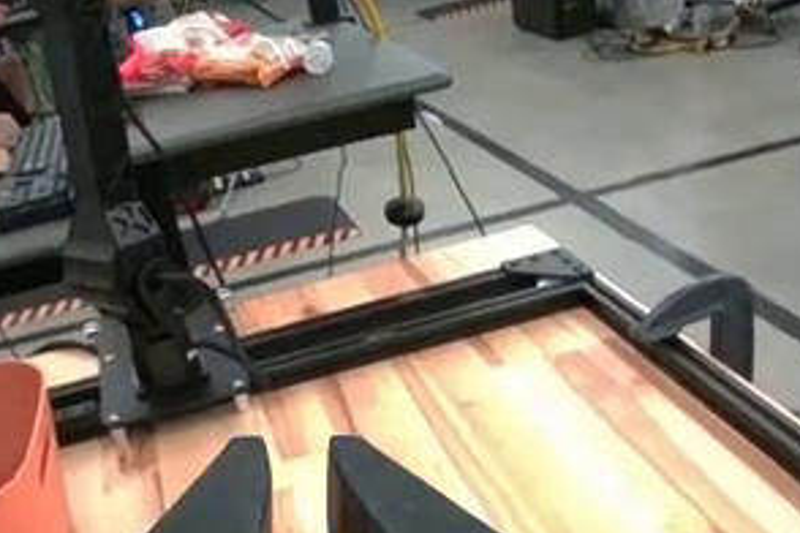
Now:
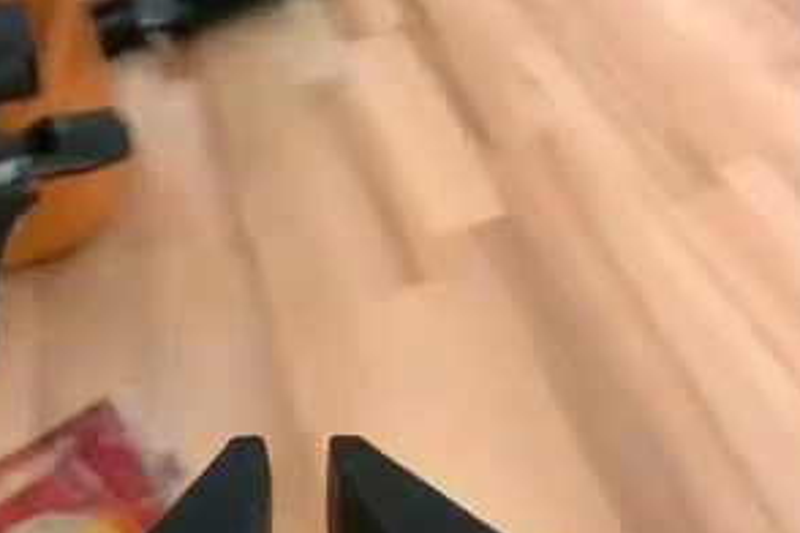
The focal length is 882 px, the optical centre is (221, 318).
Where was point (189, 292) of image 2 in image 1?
out of view
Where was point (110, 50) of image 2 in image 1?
[67, 437]
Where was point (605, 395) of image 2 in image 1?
out of view
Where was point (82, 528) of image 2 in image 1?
out of view
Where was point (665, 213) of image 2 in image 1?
out of view
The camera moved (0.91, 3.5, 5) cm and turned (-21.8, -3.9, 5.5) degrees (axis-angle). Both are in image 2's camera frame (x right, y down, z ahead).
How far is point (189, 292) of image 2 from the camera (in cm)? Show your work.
Match in image 1: out of view, so can't triangulate
Estimated depth ≈ 50.2 cm
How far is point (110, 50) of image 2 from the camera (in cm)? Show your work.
Match in image 1: (67, 437)
Lens distortion: small
Corrected for the turn = (67, 437) rotated by (21.8, 3.9, -5.5) degrees = (122, 109)
Shift in y = 109 - 50 = 59 px
Pixels from centre = 109 - 318 = -209 px
Depth = (focal length × move down - pixels from centre × move ahead) / shift = (882 × 3.5 - (-209) × 5) / 59 = (3087 - (-1045)) / 59 = 4132 / 59 = 70.0 cm
